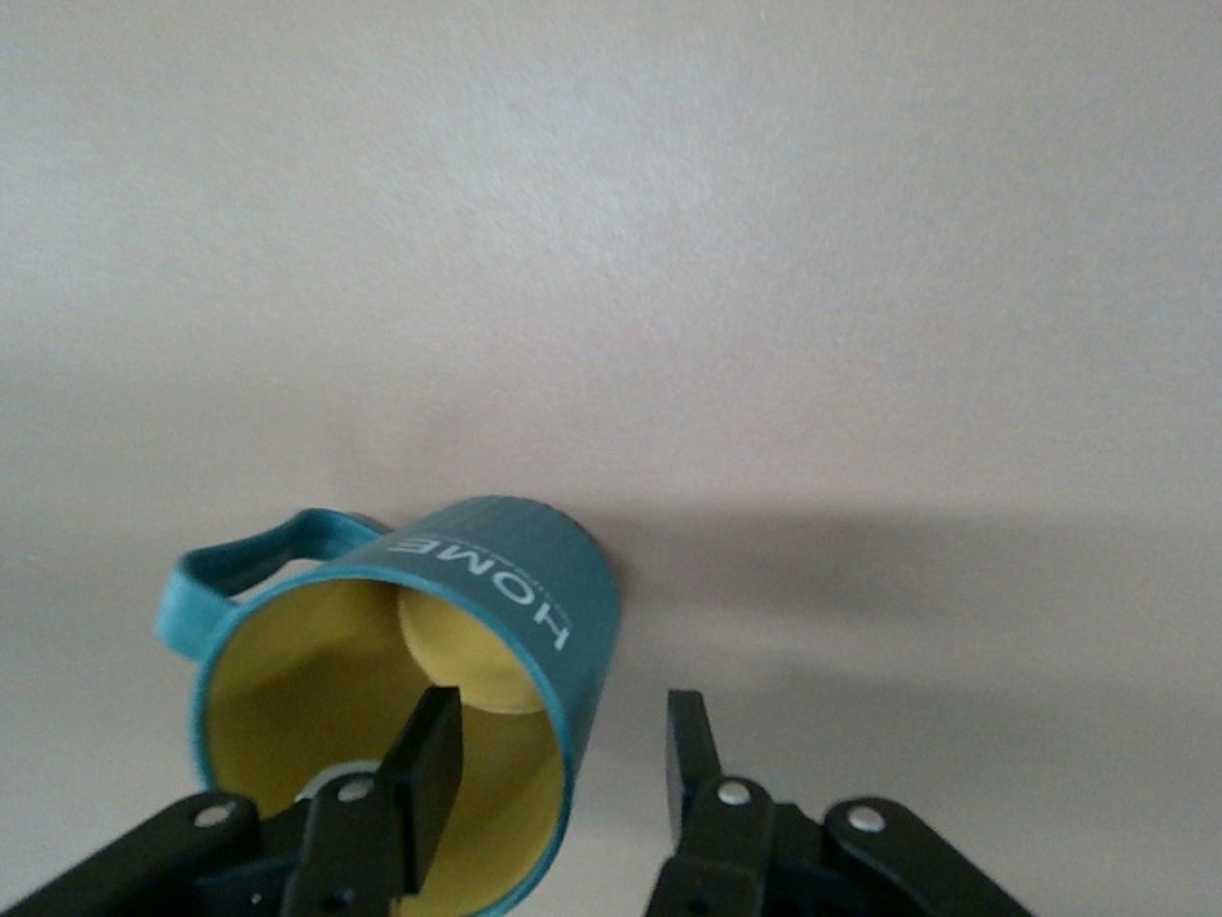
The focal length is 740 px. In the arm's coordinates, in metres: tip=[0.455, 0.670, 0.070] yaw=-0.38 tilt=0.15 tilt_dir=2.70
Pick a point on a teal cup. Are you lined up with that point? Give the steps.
Teal cup: at (501, 570)
Going straight down, the gripper lands at: (567, 730)
Gap right in the image: about -0.015 m
Gap up in the image: about 0.036 m
Image right, in the arm's axes = (cos(yaw), sin(yaw)) = (cos(-0.38), sin(-0.38)) = (0.929, -0.371)
Image up, in the arm's axes = (-sin(yaw), cos(yaw)) = (0.371, 0.929)
Move = gap right * image right + gap up * image up = -0.015 * (0.929, -0.371) + 0.036 * (0.371, 0.929) = (-0.001, 0.039) m
Goal = tip + move = (0.455, 0.670) + (-0.001, 0.039) = (0.454, 0.709) m
Distance to move = sqrt((-0.001)^2 + 0.039^2) = 0.039 m
Lined up (within 0.02 m)? 0.039 >= 0.02, so no
